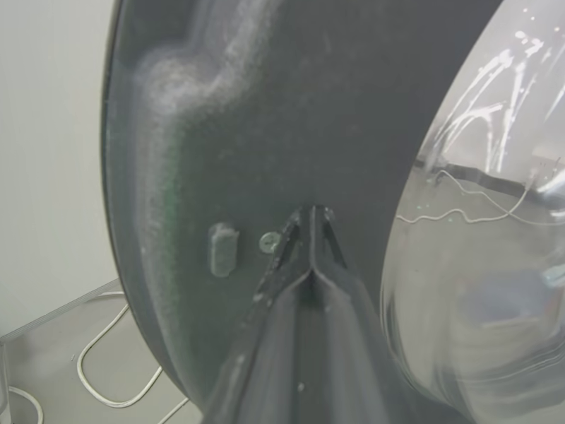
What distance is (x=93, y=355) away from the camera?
807 mm

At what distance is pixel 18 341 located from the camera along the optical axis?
0.881 m

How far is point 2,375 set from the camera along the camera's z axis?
72.1 centimetres

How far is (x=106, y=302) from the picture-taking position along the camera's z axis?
3.164ft

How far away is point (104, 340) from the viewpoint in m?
0.842

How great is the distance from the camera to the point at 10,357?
843 mm

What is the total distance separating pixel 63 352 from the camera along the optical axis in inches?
32.75

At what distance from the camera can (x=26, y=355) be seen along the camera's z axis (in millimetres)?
841

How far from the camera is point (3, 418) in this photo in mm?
641
